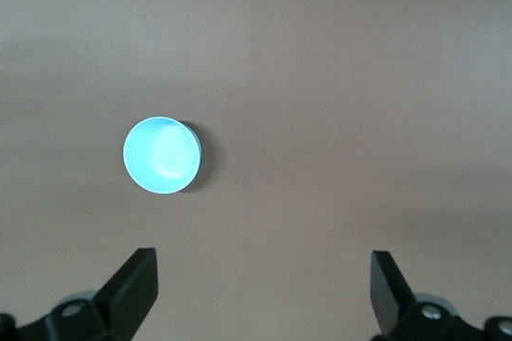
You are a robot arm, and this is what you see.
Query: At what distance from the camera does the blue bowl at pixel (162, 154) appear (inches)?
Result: 23.1 inches.
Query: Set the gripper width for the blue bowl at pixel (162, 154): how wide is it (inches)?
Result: 4.5 inches.
